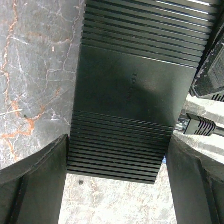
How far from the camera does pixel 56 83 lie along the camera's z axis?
14.2 centimetres

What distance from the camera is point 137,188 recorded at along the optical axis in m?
0.189

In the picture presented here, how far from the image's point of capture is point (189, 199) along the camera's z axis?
97 millimetres

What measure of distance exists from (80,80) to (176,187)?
0.276 ft

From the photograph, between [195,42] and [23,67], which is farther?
[23,67]

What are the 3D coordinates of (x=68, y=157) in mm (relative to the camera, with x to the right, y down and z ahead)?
(-29, 31, 137)

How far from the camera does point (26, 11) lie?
0.398 ft

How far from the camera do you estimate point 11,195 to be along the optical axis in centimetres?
6.8

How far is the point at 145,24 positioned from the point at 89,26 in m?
0.028

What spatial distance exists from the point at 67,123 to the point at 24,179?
81mm

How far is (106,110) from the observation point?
12.1cm

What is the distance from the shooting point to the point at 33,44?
0.130 metres

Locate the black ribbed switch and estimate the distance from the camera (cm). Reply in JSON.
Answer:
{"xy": [130, 88], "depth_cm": 11.5}

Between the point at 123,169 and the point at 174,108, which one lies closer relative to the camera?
the point at 174,108

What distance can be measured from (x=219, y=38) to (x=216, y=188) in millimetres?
70

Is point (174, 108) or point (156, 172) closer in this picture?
point (174, 108)

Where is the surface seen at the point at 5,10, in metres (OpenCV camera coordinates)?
(-0.062, -0.060, 0.121)

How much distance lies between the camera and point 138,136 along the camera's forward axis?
12.9 centimetres
